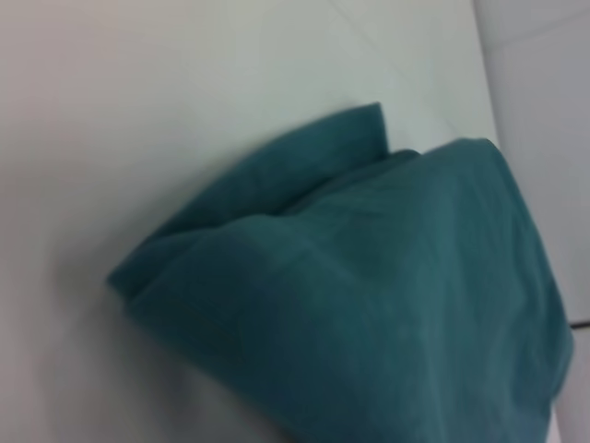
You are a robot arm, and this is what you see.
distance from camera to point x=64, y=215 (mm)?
approximately 161 millimetres
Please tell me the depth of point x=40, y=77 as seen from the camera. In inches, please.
approximately 6.6 inches
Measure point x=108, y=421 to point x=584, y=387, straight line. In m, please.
approximately 0.609 metres
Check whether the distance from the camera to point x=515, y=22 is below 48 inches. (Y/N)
Y
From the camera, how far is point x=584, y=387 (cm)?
approximately 62.2 centimetres
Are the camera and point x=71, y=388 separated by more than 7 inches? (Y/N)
N
